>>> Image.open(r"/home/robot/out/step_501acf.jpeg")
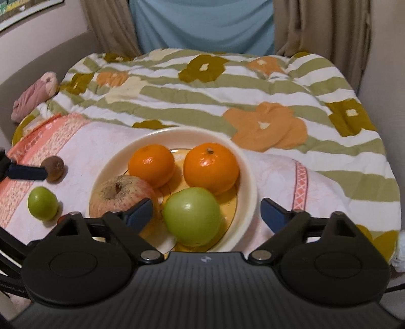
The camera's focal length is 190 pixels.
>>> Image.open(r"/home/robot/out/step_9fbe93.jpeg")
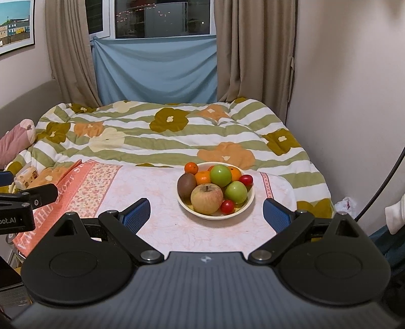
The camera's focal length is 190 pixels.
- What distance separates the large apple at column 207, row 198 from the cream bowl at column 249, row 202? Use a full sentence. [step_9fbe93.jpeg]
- The 3D distance between the large apple at column 207, row 198 and the cream bowl at column 249, row 202 comes to 10.5 cm.
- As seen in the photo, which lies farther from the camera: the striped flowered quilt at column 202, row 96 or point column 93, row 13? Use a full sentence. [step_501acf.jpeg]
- Of the striped flowered quilt at column 202, row 96 and point column 93, row 13, the one sitting further away is point column 93, row 13.
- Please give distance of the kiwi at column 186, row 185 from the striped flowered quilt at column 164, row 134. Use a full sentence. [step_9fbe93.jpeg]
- The 3D distance between the kiwi at column 186, row 185 and the striped flowered quilt at column 164, row 134 comes to 68.7 cm.
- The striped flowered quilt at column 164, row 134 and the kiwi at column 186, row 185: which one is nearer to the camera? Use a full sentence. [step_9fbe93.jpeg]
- Between the kiwi at column 186, row 185 and the striped flowered quilt at column 164, row 134, the nearer to the camera turns out to be the kiwi.
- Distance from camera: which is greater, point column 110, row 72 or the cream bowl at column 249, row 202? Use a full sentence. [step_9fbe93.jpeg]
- Comparing how far point column 110, row 72 and the cream bowl at column 249, row 202 are from the camera, the farther is point column 110, row 72.
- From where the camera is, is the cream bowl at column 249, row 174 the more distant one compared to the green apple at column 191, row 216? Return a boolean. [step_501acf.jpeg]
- true
